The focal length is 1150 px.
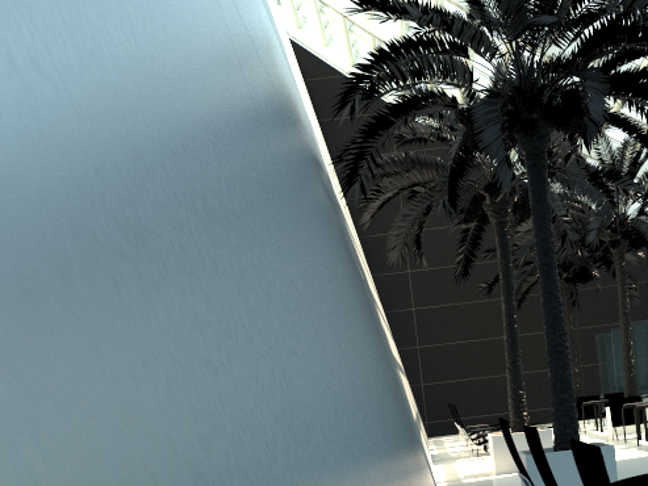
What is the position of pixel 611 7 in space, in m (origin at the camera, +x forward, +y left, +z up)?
(12.37, -2.93, 2.33)

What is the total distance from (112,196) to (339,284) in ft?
16.4

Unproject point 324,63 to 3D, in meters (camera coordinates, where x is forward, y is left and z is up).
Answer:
(39.12, -0.08, 5.47)

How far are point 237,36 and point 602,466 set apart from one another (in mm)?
2199

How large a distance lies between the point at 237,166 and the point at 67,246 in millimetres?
1663

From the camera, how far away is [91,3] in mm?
1403

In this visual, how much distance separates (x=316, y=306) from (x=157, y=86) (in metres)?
1.78

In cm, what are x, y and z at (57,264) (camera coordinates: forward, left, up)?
(81, 18, -2)

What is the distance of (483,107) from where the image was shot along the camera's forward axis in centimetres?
1249

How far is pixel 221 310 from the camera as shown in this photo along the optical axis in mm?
1486

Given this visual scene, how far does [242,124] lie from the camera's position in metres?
3.14

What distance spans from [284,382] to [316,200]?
17.3 feet

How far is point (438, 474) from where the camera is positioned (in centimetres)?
1999

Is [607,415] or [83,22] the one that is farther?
[607,415]

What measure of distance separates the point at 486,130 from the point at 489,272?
26062 millimetres

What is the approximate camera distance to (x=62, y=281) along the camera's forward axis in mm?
803

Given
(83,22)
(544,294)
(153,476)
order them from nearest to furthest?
(153,476) < (83,22) < (544,294)

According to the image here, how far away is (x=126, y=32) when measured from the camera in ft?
5.27

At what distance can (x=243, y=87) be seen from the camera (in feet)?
12.5

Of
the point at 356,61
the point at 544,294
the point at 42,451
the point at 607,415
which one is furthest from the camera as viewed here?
the point at 356,61

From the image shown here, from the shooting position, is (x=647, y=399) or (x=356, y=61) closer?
(x=647, y=399)

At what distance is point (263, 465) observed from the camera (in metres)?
1.34

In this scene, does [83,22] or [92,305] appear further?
[83,22]
